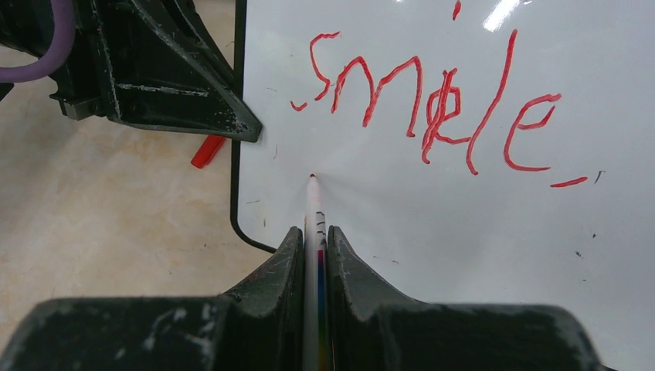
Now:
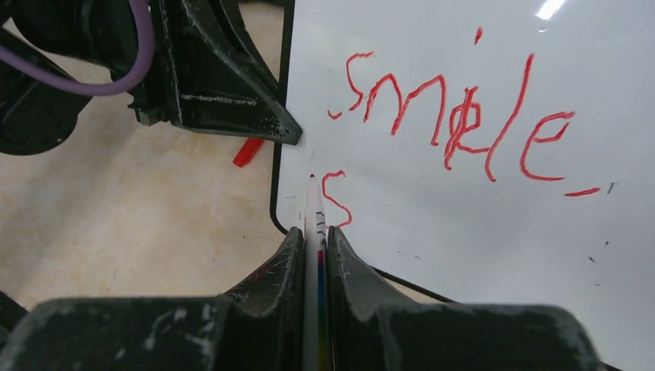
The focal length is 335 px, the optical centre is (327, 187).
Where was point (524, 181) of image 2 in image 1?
[507, 172]
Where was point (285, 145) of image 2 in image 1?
[244, 143]
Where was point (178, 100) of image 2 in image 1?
[114, 89]
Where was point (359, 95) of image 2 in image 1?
[325, 82]
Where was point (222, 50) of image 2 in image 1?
[164, 31]
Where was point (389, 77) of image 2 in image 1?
[359, 61]
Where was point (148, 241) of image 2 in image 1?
[94, 254]
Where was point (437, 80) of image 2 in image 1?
[412, 63]
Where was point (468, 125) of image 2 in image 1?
[447, 113]
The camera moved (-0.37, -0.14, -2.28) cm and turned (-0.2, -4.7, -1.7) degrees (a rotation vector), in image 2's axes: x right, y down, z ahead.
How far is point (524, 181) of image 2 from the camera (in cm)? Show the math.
Match in image 1: (507, 172)
Lens distortion: small
Without the rotation = (507, 172) rotated by (0.2, 4.7, 1.7) degrees = (545, 176)
Disparity in x = 545 − 524 = 21 px
Pixels from centre = 545 − 327 = 218 px
Depth = (focal length × move right − pixels from centre × move ahead) ÷ disparity = (335 × (-0.37) − 218 × (-2.28)) ÷ 21 = (-123.95 − (-497.04)) ÷ 21 = 373.09 ÷ 21 = 17.8 cm
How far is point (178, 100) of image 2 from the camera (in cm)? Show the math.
Match in image 1: (114, 89)
Lens distortion: small
Without the rotation = (114, 89) rotated by (0.2, 4.7, 1.7) degrees = (153, 87)
Disparity in x = 153 − 178 = -25 px
Pixels from centre = 153 − 327 = -174 px
Depth = (focal length × move right − pixels from centre × move ahead) ÷ disparity = (335 × (-0.37) − (-174) × (-2.28)) ÷ (-25) = (-123.95 − 396.72) ÷ (-25) = -520.67 ÷ (-25) = 20.8 cm
